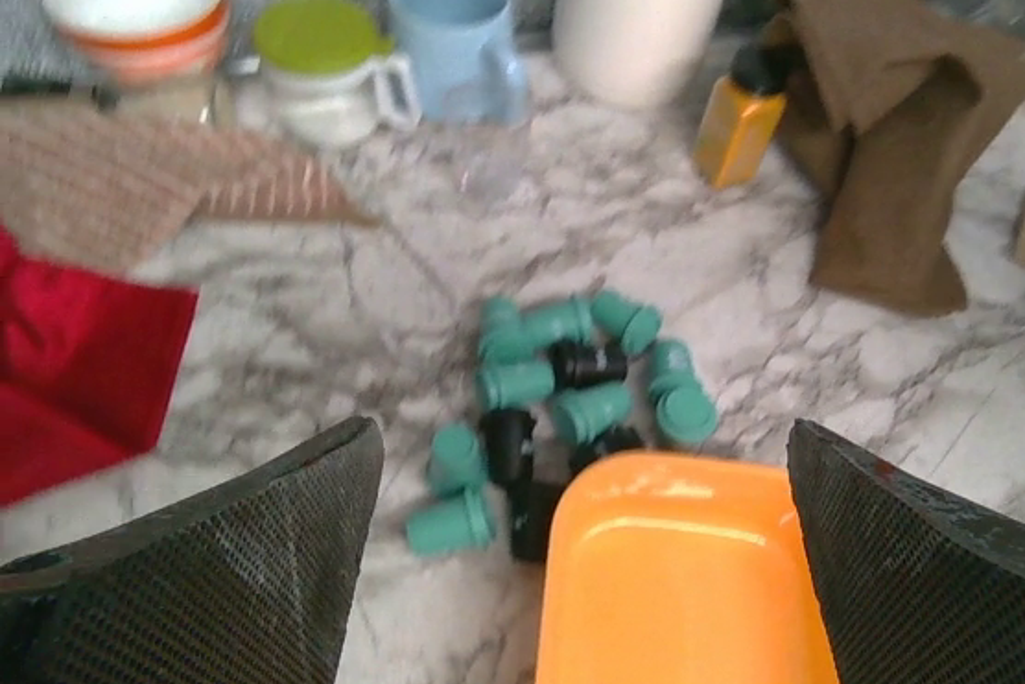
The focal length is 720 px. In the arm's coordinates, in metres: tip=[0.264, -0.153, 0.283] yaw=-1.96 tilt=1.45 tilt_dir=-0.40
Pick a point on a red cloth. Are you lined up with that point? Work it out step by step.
Red cloth: pixel (93, 343)
Spot straight below the gripper: (505, 659)
Error right in the picture ≈ -0.264 m
Error up in the picture ≈ 0.172 m
Picture right, in the arm's axes = (cos(yaw), sin(yaw)) = (cos(-1.96), sin(-1.96)) = (-0.379, -0.925)
Picture up, in the arm's axes = (-sin(yaw), cos(yaw)) = (0.925, -0.379)
Move = error right × picture right + error up × picture up = -0.264 × (-0.379, -0.925) + 0.172 × (0.925, -0.379) = (0.259, 0.179) m
New position = tip + move = (0.264, -0.153) + (0.259, 0.179) = (0.523, 0.026) m
Distance to move = √(0.259² + 0.179²) = 0.315 m
Lined up (within 0.02 m)? 0.315 ≥ 0.02, so no
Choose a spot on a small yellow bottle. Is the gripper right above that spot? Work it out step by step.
Small yellow bottle: pixel (747, 104)
Spot straight below the gripper: (505, 659)
Error right in the picture ≈ 0.145 m
Error up in the picture ≈ 0.359 m
Picture right, in the arm's axes = (cos(yaw), sin(yaw)) = (cos(-1.96), sin(-1.96)) = (-0.379, -0.925)
Picture up, in the arm's axes = (-sin(yaw), cos(yaw)) = (0.925, -0.379)
Move = error right × picture right + error up × picture up = 0.145 × (-0.379, -0.925) + 0.359 × (0.925, -0.379) = (0.277, -0.270) m
New position = tip + move = (0.264, -0.153) + (0.277, -0.270) = (0.541, -0.423) m
Distance to move = √(0.277² + (-0.270)²) = 0.387 m
Lined up (within 0.02 m)? 0.387 ≥ 0.02, so no
